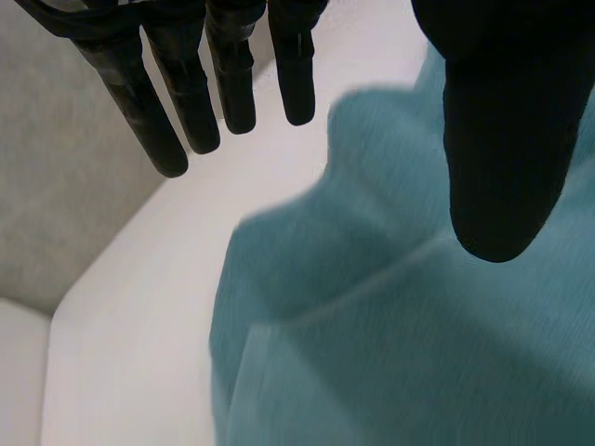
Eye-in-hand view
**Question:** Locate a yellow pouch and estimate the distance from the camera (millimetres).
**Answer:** yellow pouch not visible

